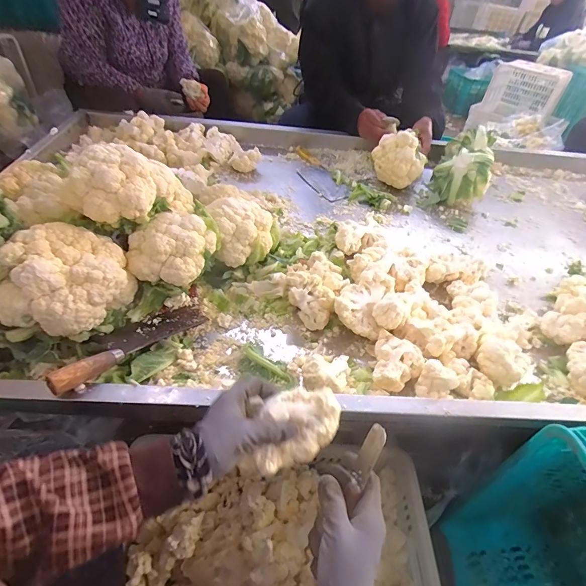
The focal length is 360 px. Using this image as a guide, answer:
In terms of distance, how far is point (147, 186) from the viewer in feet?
2.011

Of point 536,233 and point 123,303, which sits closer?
point 123,303

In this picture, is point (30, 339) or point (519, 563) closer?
point (30, 339)

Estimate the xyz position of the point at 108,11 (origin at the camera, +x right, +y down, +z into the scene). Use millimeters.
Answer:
(-504, -770, 986)

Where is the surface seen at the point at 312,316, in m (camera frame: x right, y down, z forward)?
(0.038, 0.046, 0.712)

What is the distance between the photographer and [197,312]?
70.9 cm

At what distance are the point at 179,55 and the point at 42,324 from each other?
3.901 ft

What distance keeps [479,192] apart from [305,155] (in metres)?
0.569

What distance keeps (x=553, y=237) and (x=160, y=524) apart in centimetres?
123.7

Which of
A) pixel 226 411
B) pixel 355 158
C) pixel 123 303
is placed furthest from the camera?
pixel 355 158

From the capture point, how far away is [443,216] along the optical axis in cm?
110.7

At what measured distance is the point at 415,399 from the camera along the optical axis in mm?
556

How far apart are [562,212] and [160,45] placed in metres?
1.486

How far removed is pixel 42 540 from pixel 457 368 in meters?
0.600

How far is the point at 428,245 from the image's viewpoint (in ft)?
3.316

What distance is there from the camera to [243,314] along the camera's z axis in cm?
74.3

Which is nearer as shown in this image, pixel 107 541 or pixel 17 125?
pixel 107 541

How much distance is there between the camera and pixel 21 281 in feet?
1.727

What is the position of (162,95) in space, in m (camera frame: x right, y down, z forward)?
(-0.545, -0.823, 1.499)

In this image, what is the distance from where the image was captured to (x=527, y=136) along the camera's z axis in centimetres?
190.6

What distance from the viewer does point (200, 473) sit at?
35.6 centimetres

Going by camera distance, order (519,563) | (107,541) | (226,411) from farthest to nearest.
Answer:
(519,563) > (226,411) > (107,541)

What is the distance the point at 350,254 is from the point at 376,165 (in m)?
0.453
